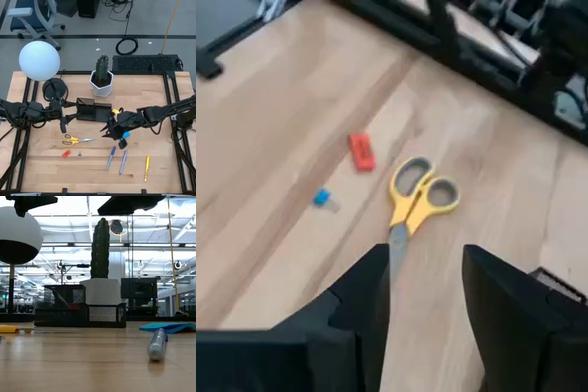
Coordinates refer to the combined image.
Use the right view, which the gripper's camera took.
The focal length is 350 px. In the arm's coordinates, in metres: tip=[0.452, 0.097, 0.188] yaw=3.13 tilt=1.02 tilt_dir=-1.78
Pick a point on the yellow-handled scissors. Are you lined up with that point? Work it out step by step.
Yellow-handled scissors: pixel (415, 202)
Going straight down, the gripper lands at: (326, 368)
Error right in the picture ≈ 0.071 m
Error up in the picture ≈ 0.157 m
Picture right, in the arm's axes = (cos(yaw), sin(yaw)) = (cos(3.13), sin(3.13)) = (-1.000, 0.012)
Picture up, in the arm's axes = (-sin(yaw), cos(yaw)) = (-0.012, -1.000)
Move = error right * picture right + error up * picture up = 0.071 * (-1.000, 0.012) + 0.157 * (-0.012, -1.000) = (-0.073, -0.156) m
Goal = tip + move = (0.452, 0.097) + (-0.073, -0.156) = (0.379, -0.059) m
Distance to move = sqrt((-0.073)^2 + (-0.156)^2) = 0.172 m
Lined up (within 0.02 m)? 0.172 >= 0.02, so no
